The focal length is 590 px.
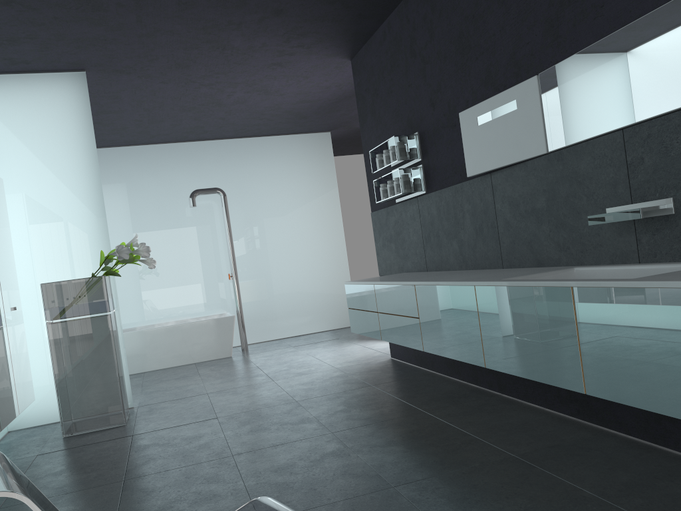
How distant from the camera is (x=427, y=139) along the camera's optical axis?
226 inches

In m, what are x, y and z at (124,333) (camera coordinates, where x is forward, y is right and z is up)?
(9.07, -3.33, -0.99)

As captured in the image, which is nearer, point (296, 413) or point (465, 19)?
point (465, 19)

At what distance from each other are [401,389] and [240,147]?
6.59 meters

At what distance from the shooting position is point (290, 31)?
6226mm

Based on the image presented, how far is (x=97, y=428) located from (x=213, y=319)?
380cm

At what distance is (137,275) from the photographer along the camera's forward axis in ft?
33.7

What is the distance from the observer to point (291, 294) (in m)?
11.0

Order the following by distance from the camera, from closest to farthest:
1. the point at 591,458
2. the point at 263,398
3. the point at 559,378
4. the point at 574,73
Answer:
the point at 559,378 < the point at 591,458 < the point at 574,73 < the point at 263,398

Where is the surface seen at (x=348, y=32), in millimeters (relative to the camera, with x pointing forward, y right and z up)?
(6466, 91, 2588)

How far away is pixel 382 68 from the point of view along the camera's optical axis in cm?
654

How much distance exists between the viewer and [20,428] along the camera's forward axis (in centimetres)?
625

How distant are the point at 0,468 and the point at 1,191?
15.5 ft

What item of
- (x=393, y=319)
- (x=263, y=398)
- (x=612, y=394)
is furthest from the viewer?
(x=263, y=398)

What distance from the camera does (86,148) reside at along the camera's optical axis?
6503 millimetres

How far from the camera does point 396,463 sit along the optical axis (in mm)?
3769

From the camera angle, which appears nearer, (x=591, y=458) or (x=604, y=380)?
(x=604, y=380)

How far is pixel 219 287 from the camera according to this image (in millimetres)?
10662

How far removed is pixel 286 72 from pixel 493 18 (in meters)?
3.65

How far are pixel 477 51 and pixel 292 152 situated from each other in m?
6.73

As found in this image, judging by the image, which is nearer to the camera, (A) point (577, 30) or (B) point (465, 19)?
(A) point (577, 30)

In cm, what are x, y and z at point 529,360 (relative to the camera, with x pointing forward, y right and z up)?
(329, 106, -52)

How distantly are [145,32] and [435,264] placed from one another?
364 centimetres
